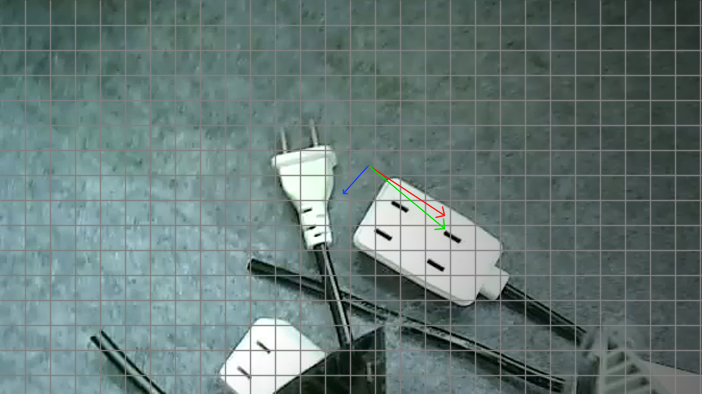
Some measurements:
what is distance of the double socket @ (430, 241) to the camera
about 0.211 m
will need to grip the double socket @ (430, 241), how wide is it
about 0.030 m
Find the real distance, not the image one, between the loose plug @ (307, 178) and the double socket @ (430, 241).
about 0.060 m
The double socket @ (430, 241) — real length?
about 0.053 m
